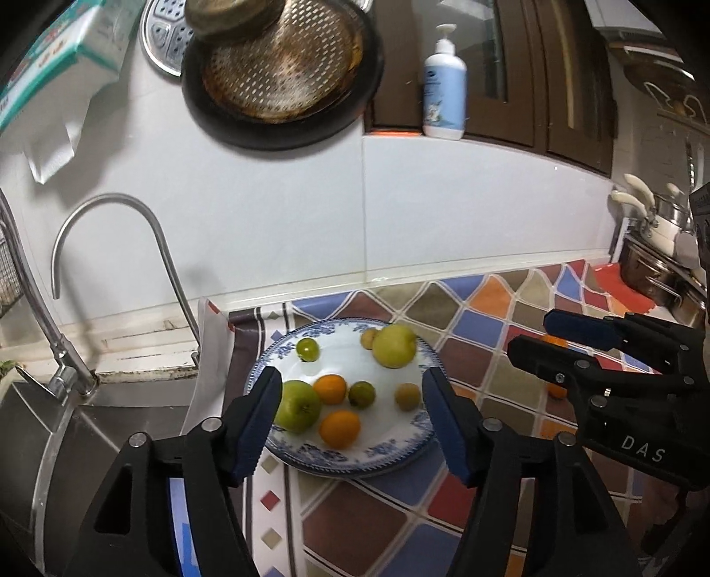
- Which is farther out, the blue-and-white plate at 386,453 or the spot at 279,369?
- The spot at 279,369 is further away.
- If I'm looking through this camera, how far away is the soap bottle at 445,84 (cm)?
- It's roughly 26.5 centimeters from the lens.
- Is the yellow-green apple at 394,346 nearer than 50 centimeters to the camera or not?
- Yes.
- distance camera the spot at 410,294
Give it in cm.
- Maybe 38.6 centimeters.
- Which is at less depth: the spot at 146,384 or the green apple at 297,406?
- Should be the green apple at 297,406.
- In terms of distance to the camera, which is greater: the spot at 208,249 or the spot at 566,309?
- The spot at 566,309, it's more distant.
